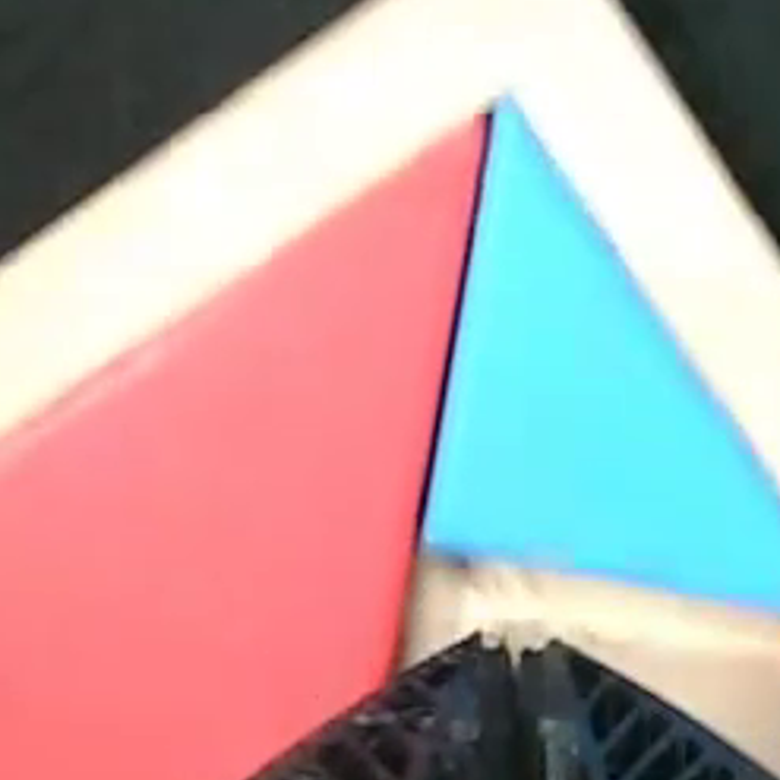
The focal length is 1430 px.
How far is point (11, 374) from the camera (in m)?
0.11
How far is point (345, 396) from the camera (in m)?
0.11
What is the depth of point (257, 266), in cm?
11.1
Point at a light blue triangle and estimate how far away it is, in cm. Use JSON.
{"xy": [595, 456], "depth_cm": 11.7}
